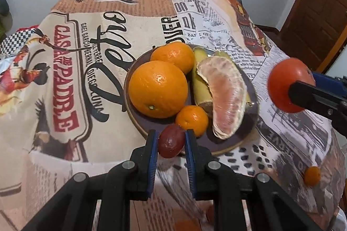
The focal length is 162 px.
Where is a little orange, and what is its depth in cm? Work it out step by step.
Pixel: (191, 120)
Endpoints: (179, 111), (207, 126)
Span in pixels = sqrt((207 - 179)**2 + (126 - 111)**2) = 32 px
Real span ~ 3.6 cm
Distance from the camera = focal length * real span / span in pixels = 162 * 3.6 / 32 = 18.2 cm
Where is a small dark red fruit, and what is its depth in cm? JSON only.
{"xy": [170, 141], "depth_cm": 11.2}
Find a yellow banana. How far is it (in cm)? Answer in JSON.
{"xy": [202, 89], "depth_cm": 20.0}
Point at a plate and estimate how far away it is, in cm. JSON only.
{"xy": [235, 145], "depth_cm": 17.3}
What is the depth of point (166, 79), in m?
0.16
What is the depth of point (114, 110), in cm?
19.7
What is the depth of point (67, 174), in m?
0.14
